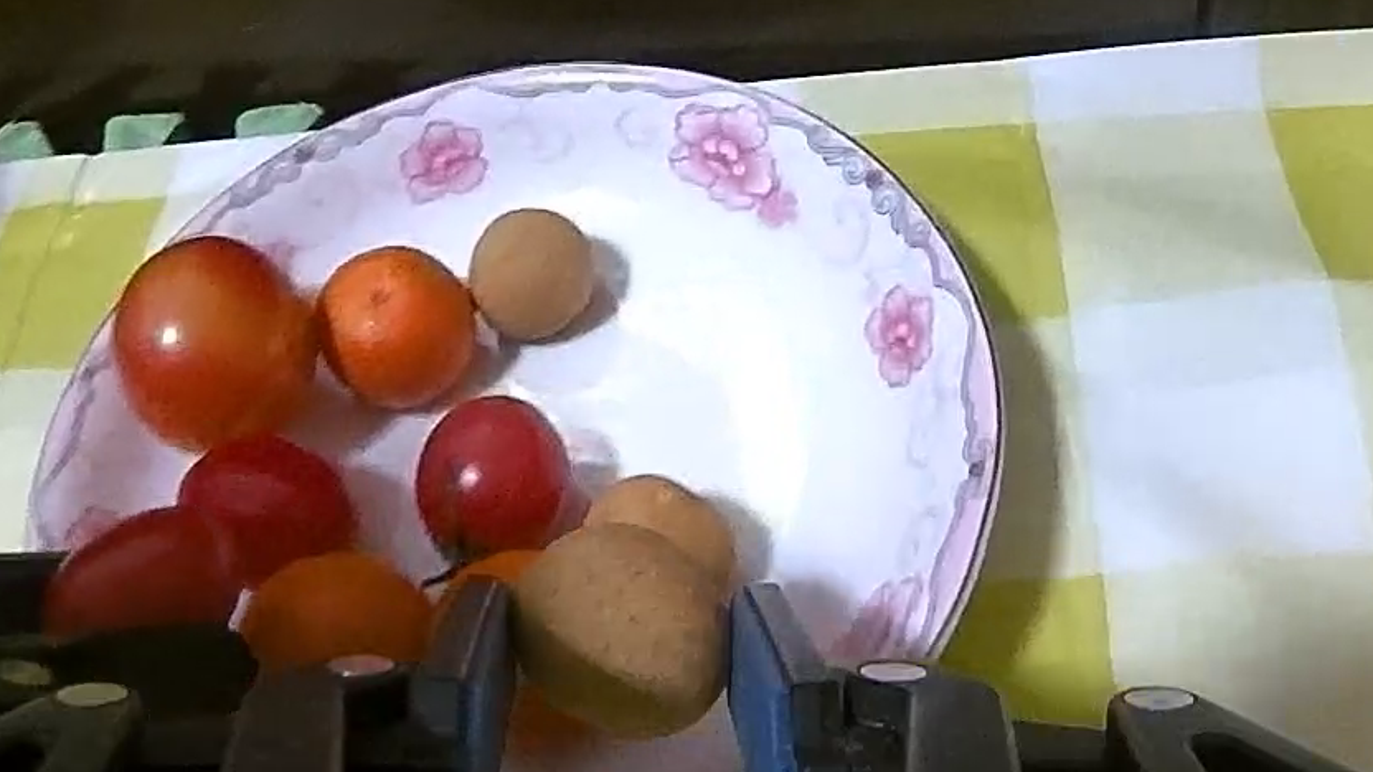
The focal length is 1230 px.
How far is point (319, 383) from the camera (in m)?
0.252
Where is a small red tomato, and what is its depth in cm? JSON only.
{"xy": [494, 472], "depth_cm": 20.9}
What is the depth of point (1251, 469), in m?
0.203
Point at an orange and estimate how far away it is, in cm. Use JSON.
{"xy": [393, 307], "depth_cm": 23.3}
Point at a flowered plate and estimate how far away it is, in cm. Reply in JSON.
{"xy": [786, 345], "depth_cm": 23.5}
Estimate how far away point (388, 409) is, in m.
0.247
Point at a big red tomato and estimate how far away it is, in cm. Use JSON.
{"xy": [208, 322], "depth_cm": 21.9}
